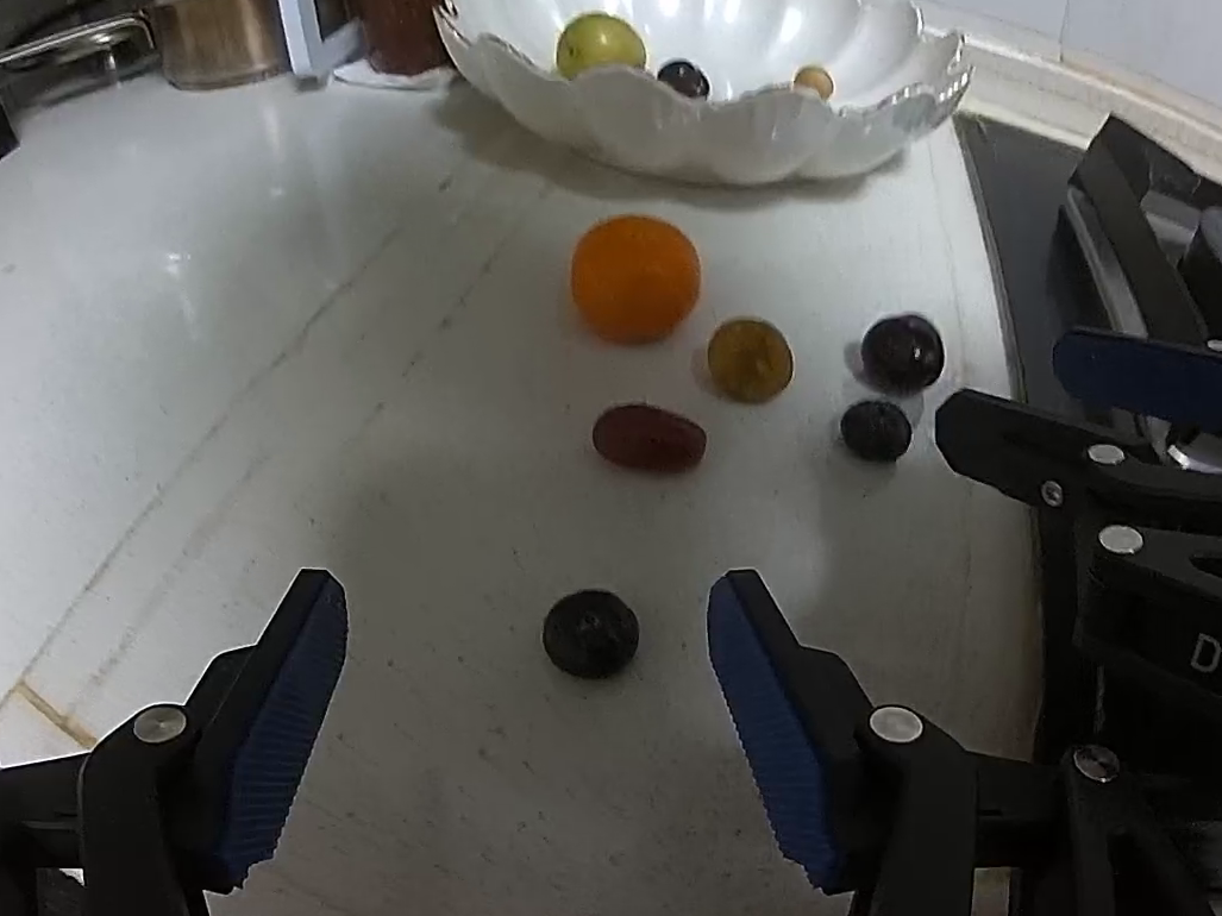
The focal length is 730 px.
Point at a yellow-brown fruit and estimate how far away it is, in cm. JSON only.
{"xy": [750, 361], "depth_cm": 21.6}
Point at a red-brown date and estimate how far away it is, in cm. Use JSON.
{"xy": [650, 438], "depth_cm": 20.3}
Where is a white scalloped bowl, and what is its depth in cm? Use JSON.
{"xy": [772, 129], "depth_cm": 25.9}
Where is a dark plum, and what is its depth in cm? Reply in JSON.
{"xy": [901, 351], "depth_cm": 21.7}
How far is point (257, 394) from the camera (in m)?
0.242
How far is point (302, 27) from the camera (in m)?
0.401
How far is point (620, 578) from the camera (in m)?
0.187
